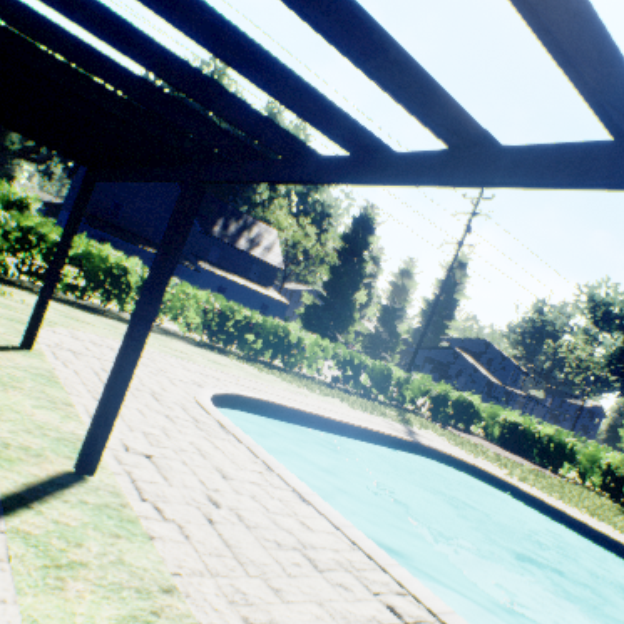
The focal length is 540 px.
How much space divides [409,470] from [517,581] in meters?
4.34

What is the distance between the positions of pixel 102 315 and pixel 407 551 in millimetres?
11582

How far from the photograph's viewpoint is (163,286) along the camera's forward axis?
201 inches

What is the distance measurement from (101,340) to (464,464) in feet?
35.3

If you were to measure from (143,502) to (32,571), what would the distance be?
1531 mm

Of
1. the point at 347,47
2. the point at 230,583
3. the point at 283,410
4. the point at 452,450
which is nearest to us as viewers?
the point at 347,47

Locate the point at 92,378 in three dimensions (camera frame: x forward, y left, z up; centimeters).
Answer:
(874, 340, -112)

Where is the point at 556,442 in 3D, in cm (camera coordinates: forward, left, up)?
(2465, -1203, -647)

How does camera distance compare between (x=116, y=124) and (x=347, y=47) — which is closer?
(x=347, y=47)

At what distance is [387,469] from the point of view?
50.6ft

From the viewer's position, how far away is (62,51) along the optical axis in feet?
12.4

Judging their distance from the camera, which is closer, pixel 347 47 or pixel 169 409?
pixel 347 47

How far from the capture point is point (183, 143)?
505 cm

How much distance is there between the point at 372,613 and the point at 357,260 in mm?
51499

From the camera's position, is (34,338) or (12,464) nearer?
(12,464)

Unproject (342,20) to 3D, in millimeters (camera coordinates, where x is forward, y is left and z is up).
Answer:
(2073, -122, 1032)

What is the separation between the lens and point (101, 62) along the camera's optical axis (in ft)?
12.8

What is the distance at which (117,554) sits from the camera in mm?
3852

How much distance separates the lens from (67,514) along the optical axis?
4196mm

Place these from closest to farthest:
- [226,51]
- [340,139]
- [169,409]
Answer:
[226,51], [340,139], [169,409]

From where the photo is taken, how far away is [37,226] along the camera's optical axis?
16.8 metres

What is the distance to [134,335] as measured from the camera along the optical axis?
505 centimetres

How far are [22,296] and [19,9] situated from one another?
12344 mm
